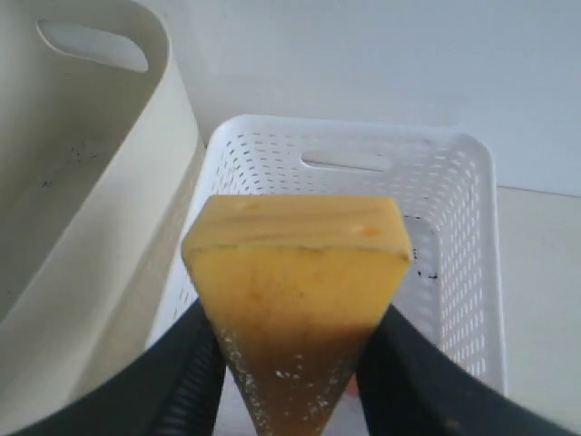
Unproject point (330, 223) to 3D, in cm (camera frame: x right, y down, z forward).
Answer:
(0.8, 0.5, 8.8)

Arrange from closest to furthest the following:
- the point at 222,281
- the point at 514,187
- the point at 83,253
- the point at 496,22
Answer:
the point at 222,281 < the point at 83,253 < the point at 496,22 < the point at 514,187

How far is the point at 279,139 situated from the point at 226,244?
7.13 inches

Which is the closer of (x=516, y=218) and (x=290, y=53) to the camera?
(x=290, y=53)

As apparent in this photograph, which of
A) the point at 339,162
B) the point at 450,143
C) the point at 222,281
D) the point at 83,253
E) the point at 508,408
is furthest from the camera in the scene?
the point at 339,162

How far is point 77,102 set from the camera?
13.22 inches

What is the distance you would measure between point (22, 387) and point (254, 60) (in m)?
0.195

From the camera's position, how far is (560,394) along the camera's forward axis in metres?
0.245

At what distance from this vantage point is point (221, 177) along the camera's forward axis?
0.831 ft

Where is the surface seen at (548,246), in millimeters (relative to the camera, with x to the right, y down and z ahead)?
(165, 29, 287)

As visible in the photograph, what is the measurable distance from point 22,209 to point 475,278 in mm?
319

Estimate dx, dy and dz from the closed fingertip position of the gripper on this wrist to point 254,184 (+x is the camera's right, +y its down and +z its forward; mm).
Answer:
(-24, -44, 177)

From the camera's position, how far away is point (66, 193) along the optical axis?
34.7 centimetres

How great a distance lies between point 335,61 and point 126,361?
20.1 cm

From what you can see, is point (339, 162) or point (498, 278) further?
point (339, 162)

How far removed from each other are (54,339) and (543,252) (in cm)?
27.6

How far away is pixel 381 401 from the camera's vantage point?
94mm

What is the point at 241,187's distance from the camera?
28.8 cm

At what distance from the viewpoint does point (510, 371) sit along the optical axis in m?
0.254

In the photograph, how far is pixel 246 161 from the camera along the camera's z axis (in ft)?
0.906

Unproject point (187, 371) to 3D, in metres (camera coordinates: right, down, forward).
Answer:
(-0.018, 0.031, 0.081)

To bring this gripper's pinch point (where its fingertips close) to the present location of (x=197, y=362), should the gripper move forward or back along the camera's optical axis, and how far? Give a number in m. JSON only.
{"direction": "back", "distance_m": 0.032}

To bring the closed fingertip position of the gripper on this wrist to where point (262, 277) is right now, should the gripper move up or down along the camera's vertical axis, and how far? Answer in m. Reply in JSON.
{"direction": "up", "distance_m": 0.019}

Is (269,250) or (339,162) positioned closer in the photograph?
(269,250)

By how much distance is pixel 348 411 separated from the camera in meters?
0.248

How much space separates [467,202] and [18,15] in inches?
11.10

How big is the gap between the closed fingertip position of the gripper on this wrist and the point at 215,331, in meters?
0.027
